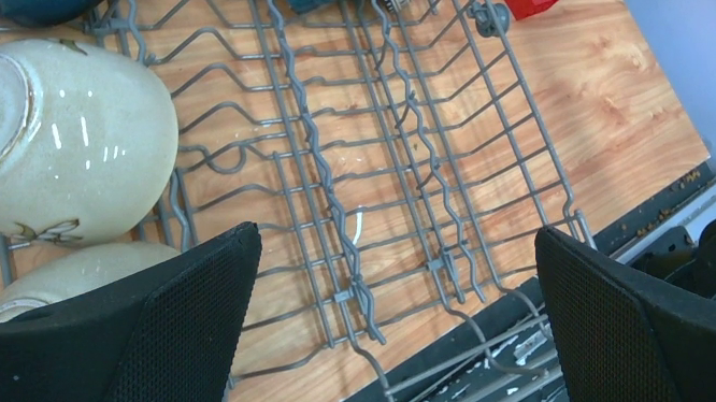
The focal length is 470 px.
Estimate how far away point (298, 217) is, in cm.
35.4
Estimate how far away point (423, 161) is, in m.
0.411
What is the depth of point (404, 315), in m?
0.356
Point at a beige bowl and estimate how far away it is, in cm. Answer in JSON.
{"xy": [55, 118], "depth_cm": 21.2}
